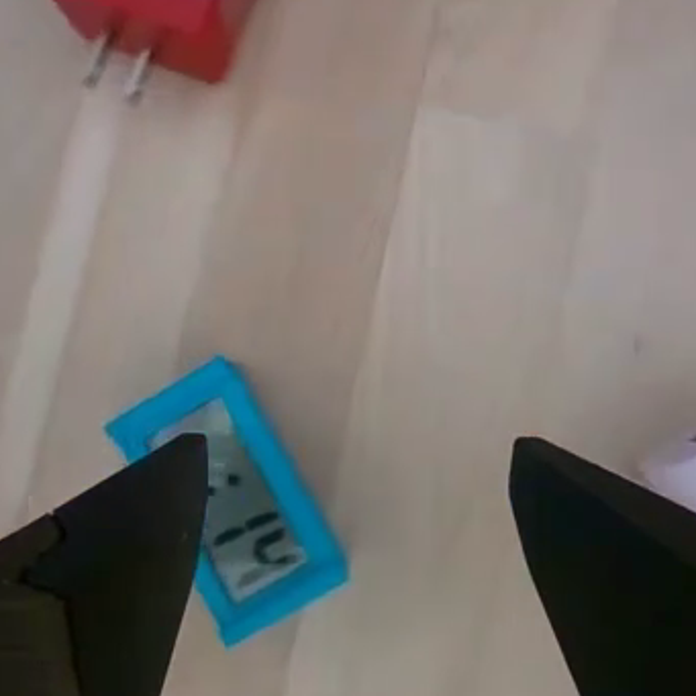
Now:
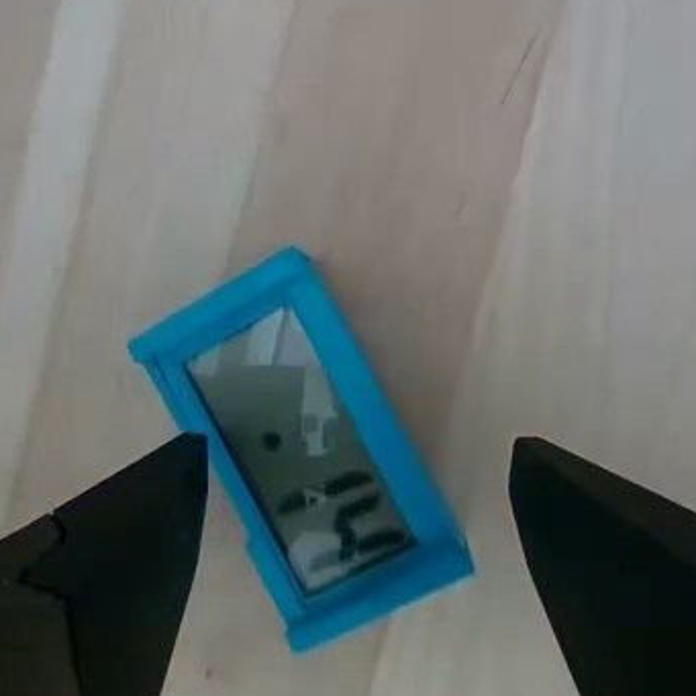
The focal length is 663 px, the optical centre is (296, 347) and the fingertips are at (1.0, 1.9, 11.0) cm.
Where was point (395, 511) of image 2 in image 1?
[294, 538]
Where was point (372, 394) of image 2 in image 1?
[277, 458]
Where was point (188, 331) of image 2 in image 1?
[148, 417]
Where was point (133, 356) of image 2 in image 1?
[108, 435]
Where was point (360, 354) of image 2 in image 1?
[268, 429]
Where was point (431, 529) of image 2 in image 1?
[321, 550]
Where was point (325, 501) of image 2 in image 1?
[247, 534]
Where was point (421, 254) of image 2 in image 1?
[310, 358]
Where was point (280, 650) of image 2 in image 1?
[216, 646]
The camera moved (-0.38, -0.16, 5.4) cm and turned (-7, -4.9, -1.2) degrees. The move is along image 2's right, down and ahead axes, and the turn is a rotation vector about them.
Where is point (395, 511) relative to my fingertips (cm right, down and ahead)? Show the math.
Same point in image 1: (294, 538)
Lens distortion: small
Corrected for the turn = (294, 538) rotated by (7, 4.9, 1.2) degrees = (347, 454)
Shift in y = 454 - 511 = -57 px
Pixels from centre = 454 - 347 = 107 px
Depth = (focal length * move down - pixels from centre * move ahead) / shift = (663 * (-0.16) - 107 * 5.4) / (-57) = (-106.08 - 577.8) / (-57) = -683.88 / (-57) = 12.0 cm
Right of the camera = (x - centre x) * depth / focal length = (395 - 296) * 12.0 / 663 = 1.8 cm
Down from the camera = (y - centre y) * depth / focal length = (511 - 347) * 12.0 / 663 = 3.0 cm
Offset = (right, down, depth) - fingertips = (1.8, 3.0, 12.0) - (1.0, 1.9, 11.0) = (0.8, 1.1, 1.0) cm
Between the fingers? maybe
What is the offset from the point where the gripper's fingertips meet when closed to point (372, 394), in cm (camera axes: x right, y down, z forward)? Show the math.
Same point in image 1: (277, 458)
Lens distortion: small
Corrected for the turn = (277, 458) rotated by (7, 4.9, 1.2) degrees = (332, 376)
Shift in x = 332 - 372 = -40 px
Pixels from centre = 332 - 296 = 36 px
Depth = (focal length * move right - pixels from centre * move ahead) / shift = (663 * (-0.38) - 36 * 5.4) / (-40) = (-251.94 - 194.4) / (-40) = -446.34 / (-40) = 11.2 cm
Right of the camera = (x - centre x) * depth / focal length = (372 - 296) * 11.2 / 663 = 1.3 cm
Down from the camera = (y - centre y) * depth / focal length = (394 - 347) * 11.2 / 663 = 0.8 cm
Offset = (right, down, depth) - fingertips = (1.3, 0.8, 11.2) - (1.0, 1.9, 11.0) = (0.3, -1.1, 0.2) cm
Between the fingers? maybe
